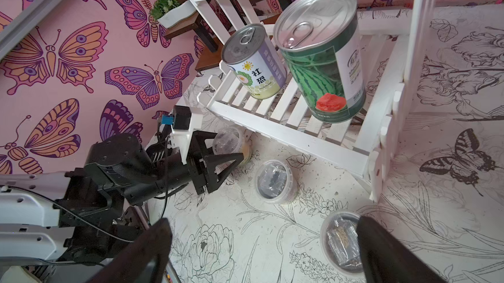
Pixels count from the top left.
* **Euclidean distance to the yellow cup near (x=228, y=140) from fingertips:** 32.2 centimeters
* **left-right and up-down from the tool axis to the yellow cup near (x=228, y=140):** left by 8.0 centimeters and down by 13.0 centimeters
